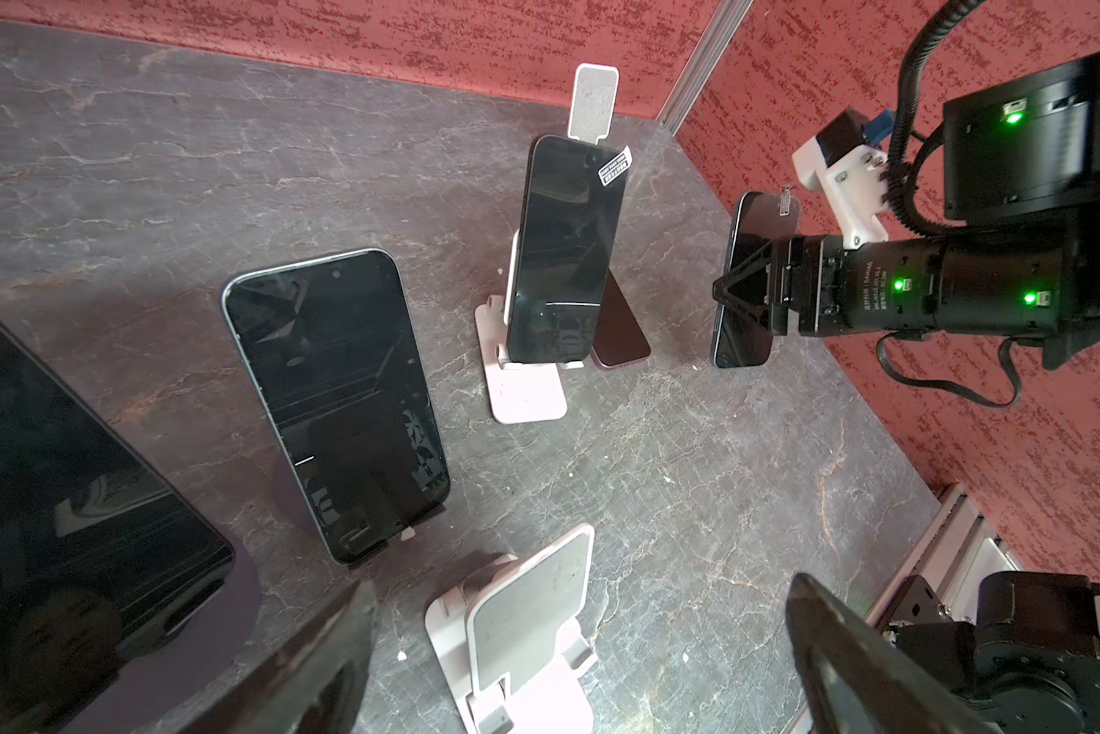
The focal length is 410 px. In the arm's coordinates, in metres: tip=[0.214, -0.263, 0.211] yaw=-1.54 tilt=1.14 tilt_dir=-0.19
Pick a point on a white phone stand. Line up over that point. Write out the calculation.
White phone stand: pixel (515, 656)
Where the gripper would land: (484, 632)
Offset right in the picture ≈ 0.023 m
Offset up in the picture ≈ -0.007 m
Picture right, in the arm's axes = (cos(yaw), sin(yaw)) = (cos(-1.54), sin(-1.54)) = (0.031, -1.000)
Picture up, in the arm's axes = (-sin(yaw), cos(yaw)) = (1.000, 0.031)
Move = offset right × picture right + offset up × picture up = 0.023 × (0.031, -1.000) + (-0.007) × (1.000, 0.031) = (-0.006, -0.023) m
Target = tip + move = (0.214, -0.263) + (-0.006, -0.023) = (0.208, -0.286) m
Length of the move = √((-0.006)² + (-0.023)²) = 0.024 m
Lined up before moving (within 0.02 m)? 0.024 ≥ 0.02, so no
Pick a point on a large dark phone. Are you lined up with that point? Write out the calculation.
Large dark phone: pixel (116, 561)
Where the gripper would land: (484, 632)
Offset right in the picture ≈ -0.132 m
Offset up in the picture ≈ 0.018 m
Picture right, in the arm's axes = (cos(yaw), sin(yaw)) = (cos(-1.54), sin(-1.54)) = (0.031, -1.000)
Picture up, in the arm's axes = (-sin(yaw), cos(yaw)) = (1.000, 0.031)
Move = offset right × picture right + offset up × picture up = -0.132 × (0.031, -1.000) + 0.018 × (1.000, 0.031) = (0.014, 0.133) m
Target = tip + move = (0.214, -0.263) + (0.014, 0.133) = (0.228, -0.130) m
Length of the move = √(0.014² + 0.133²) = 0.134 m
Lined up (within 0.02 m)? 0.134 ≥ 0.02, so no
